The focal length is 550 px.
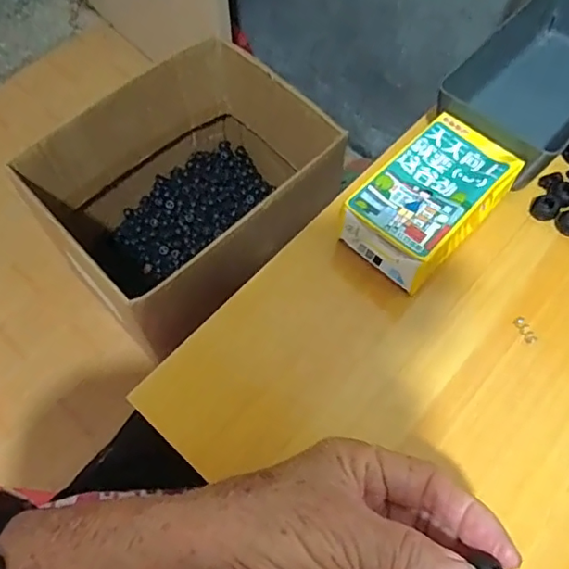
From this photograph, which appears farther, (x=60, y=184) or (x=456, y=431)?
(x=60, y=184)

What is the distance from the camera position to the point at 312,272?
0.359m

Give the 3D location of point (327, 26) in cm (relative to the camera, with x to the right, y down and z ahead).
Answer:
(7.2, -42.9, 91.3)

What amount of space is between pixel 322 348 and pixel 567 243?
184mm

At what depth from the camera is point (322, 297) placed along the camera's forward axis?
352 millimetres

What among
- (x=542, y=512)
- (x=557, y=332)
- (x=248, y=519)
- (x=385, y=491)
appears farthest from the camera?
(x=557, y=332)

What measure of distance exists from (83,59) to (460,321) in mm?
1133

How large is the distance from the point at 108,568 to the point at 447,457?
18.4 cm

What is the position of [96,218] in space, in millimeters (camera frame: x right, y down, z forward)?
(-305, -108, 889)

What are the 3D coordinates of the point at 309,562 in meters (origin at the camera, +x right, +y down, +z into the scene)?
(0.009, 0.107, 0.214)

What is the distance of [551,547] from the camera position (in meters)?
0.288

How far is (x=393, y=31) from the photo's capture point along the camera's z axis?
796 millimetres

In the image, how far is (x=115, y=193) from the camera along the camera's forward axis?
894 mm

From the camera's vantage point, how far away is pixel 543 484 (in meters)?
0.302

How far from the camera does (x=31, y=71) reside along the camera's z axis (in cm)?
114.5

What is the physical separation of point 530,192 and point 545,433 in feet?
0.552

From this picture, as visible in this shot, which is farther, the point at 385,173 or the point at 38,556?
the point at 385,173

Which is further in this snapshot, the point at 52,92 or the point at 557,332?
the point at 52,92

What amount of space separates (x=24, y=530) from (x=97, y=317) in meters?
0.712

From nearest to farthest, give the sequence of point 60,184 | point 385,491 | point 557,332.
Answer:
point 385,491 < point 557,332 < point 60,184

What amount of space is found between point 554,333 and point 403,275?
9.9 cm

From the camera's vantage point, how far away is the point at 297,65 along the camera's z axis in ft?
3.365

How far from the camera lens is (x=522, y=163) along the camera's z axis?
1.157ft
